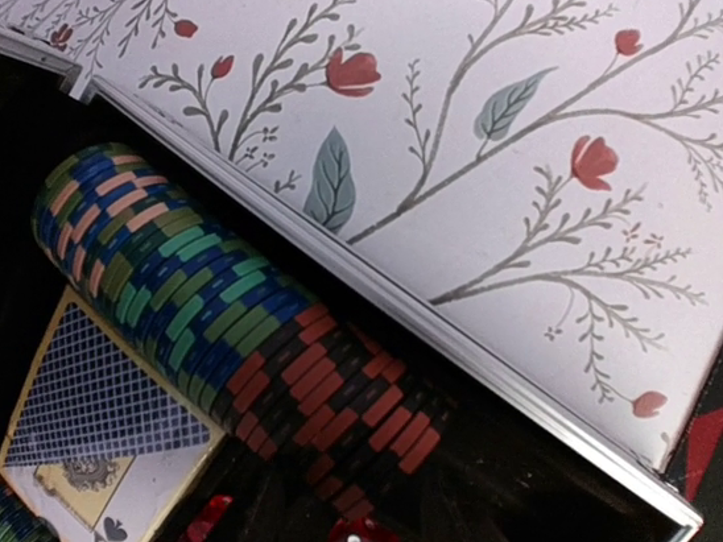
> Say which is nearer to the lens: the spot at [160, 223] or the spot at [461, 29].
spot at [160, 223]
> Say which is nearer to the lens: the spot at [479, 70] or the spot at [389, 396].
spot at [389, 396]
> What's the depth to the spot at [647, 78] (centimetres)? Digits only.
10.8
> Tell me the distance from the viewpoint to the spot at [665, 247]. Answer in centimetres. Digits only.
11.1
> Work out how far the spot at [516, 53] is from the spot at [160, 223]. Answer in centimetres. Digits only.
10.6
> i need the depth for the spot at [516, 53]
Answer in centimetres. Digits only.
11.4
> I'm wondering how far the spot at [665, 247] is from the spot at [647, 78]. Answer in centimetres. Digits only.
5.1
